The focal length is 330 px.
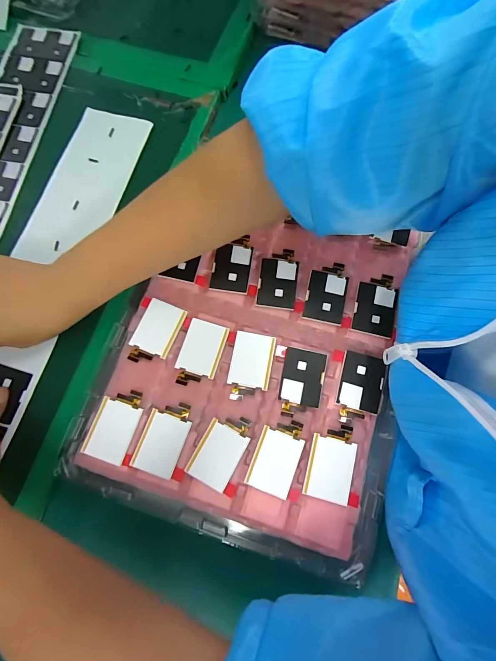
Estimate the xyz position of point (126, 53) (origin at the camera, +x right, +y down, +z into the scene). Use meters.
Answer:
(-0.145, -0.330, 0.389)

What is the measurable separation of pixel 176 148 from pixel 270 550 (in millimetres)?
399

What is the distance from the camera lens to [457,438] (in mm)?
200

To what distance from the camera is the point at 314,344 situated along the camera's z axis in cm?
29.1

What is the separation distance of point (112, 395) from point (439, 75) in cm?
28.9

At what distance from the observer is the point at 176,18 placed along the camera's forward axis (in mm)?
402

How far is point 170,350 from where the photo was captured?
0.934 feet

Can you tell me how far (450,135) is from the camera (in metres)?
0.163

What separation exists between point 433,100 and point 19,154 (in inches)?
15.47

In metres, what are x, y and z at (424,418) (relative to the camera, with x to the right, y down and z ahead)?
(0.122, 0.061, 0.225)

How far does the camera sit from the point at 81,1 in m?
0.388

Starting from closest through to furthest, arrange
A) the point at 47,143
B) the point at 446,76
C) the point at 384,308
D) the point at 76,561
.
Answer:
the point at 446,76 < the point at 76,561 < the point at 384,308 < the point at 47,143

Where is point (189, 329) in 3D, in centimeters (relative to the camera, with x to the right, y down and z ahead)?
(-5.1, -0.1, 28.6)

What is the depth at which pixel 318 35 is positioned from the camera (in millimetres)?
382

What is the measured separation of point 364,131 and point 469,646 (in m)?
0.244

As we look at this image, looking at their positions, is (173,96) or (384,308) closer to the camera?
(384,308)

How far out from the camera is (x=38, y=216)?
328 millimetres

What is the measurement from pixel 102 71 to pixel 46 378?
355mm

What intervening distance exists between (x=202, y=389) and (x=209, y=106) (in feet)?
1.051

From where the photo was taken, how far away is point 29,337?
0.258 m

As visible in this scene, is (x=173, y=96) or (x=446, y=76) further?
(x=173, y=96)

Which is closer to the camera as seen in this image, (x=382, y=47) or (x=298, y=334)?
(x=382, y=47)

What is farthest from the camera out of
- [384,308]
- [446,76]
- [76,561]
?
[384,308]
